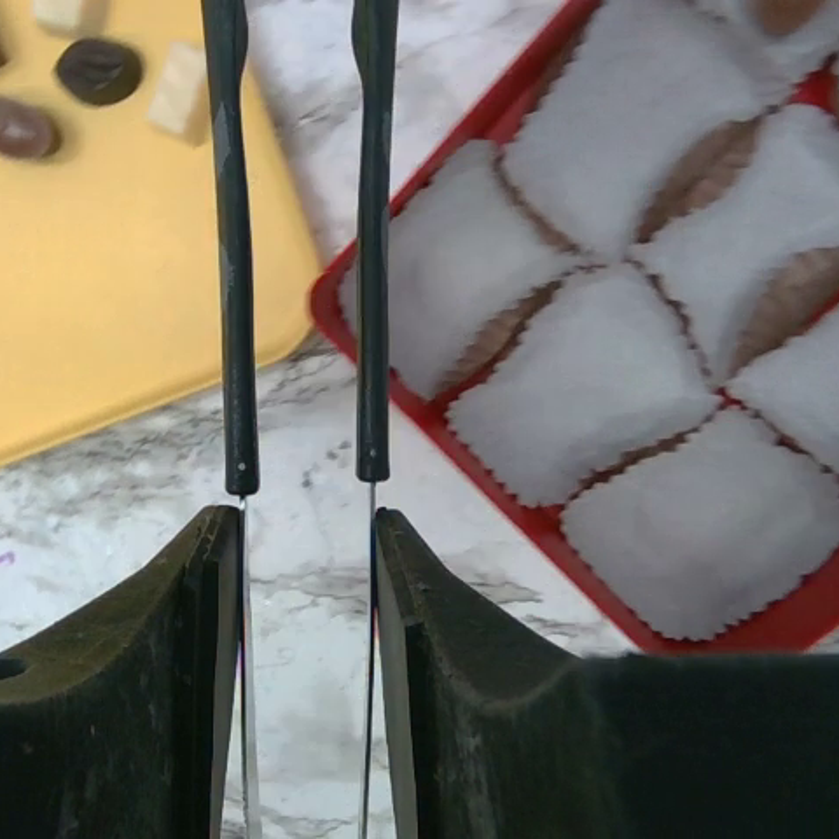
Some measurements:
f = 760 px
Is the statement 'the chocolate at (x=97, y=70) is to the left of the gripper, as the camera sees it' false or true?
True.
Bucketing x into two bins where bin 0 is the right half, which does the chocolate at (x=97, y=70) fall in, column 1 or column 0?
Column 1.
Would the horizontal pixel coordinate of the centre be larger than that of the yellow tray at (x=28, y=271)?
Yes.
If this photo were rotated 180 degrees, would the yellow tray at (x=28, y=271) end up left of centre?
No.
